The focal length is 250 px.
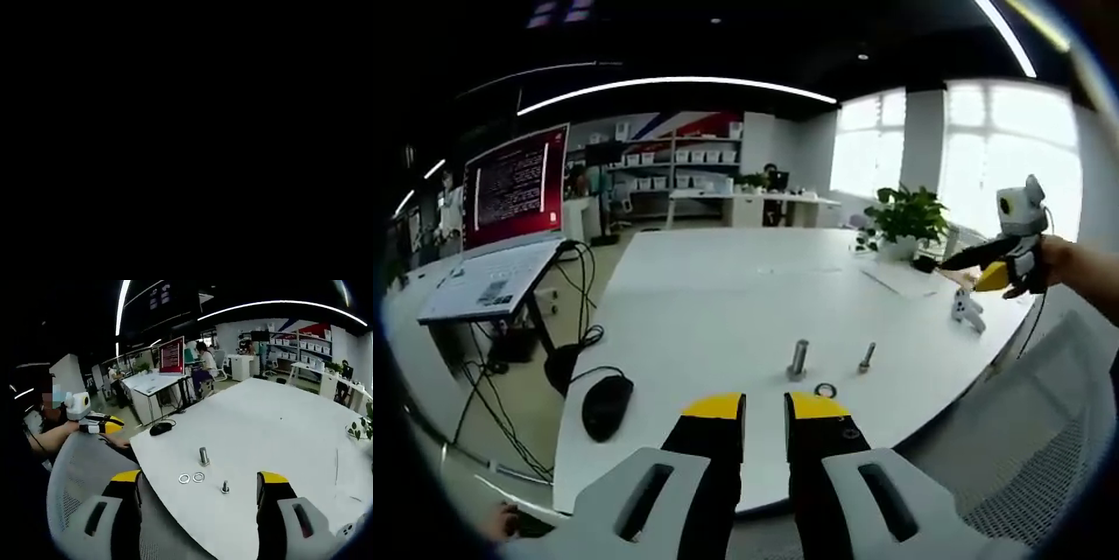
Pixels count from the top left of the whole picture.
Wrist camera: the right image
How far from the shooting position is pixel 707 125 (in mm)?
4991

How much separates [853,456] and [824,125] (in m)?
5.712

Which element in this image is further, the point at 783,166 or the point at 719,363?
the point at 783,166

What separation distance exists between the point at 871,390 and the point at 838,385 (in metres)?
0.059

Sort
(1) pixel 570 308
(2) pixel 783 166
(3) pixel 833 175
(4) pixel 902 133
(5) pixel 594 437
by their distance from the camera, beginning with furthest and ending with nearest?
(2) pixel 783 166 → (3) pixel 833 175 → (4) pixel 902 133 → (1) pixel 570 308 → (5) pixel 594 437

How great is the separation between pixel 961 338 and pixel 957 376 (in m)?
0.173

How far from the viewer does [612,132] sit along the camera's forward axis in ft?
14.384

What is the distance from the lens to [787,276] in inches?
29.11

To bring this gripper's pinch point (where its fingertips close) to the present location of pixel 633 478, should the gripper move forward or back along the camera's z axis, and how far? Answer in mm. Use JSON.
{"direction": "back", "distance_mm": 81}

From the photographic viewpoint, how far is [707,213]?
208.87 inches

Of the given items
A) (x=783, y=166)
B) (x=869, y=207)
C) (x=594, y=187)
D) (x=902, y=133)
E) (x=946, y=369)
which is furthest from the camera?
(x=783, y=166)

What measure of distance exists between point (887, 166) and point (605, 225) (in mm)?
4813

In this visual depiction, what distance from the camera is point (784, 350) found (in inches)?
17.14

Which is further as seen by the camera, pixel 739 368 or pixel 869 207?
pixel 869 207

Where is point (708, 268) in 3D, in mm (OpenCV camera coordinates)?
(-161, -46, 754)

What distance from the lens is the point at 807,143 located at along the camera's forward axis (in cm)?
513.0

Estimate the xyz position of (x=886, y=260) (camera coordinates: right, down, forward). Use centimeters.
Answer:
(55.6, -10.2, 99.3)

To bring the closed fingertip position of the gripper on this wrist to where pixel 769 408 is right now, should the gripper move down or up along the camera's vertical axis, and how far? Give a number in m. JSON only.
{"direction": "down", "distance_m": 0.125}

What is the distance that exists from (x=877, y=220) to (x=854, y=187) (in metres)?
3.252

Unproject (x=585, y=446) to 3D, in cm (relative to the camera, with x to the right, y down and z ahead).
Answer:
(-22.7, 21.1, 20.2)

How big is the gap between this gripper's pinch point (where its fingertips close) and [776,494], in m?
0.197

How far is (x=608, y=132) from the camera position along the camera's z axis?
4356mm

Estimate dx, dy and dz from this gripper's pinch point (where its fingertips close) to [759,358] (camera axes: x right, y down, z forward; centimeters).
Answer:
(-0.1, 7.9, 28.8)

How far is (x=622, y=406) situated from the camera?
26.8 cm

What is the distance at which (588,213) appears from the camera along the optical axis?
328.6 centimetres

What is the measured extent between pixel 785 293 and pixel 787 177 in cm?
394.4

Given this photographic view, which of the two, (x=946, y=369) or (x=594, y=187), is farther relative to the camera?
(x=594, y=187)
